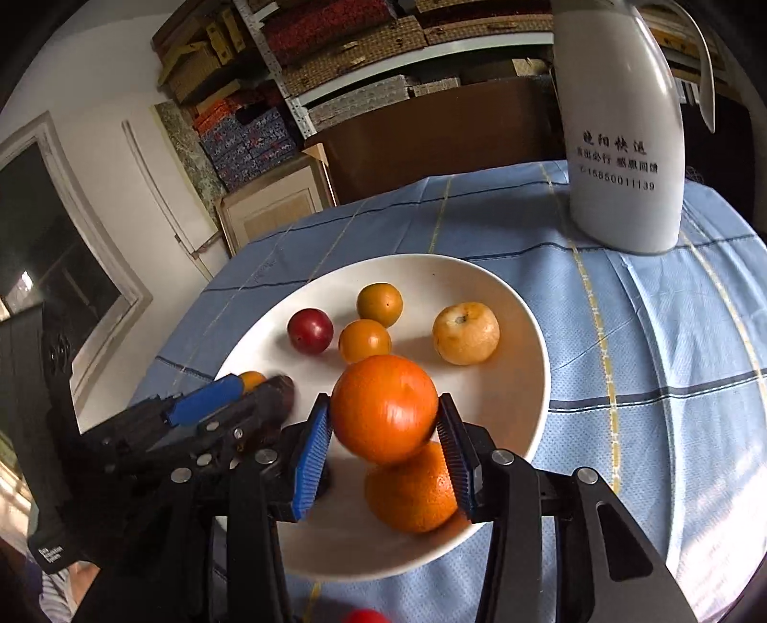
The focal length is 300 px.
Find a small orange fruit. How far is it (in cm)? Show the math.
Pixel: (363, 338)
Edge pixels: (338, 345), (387, 333)
Size in the image = √((387 - 338)² + (345 - 333)²) = 50 px
True size ≈ 3.5 cm
Distance = focal length · true size / size in the image = 300 · 3.5 / 50 = 21.0 cm
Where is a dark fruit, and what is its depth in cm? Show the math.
Pixel: (310, 327)
Edge pixels: (303, 309), (318, 353)
Size in the image = √((318 - 303)² + (353 - 309)²) = 46 px
True size ≈ 3.8 cm
Distance = focal length · true size / size in the image = 300 · 3.8 / 46 = 24.8 cm
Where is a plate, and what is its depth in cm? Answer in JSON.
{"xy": [342, 541], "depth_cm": 12.6}
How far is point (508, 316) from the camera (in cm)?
17.8
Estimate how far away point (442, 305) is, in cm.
23.3
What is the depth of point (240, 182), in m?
1.227
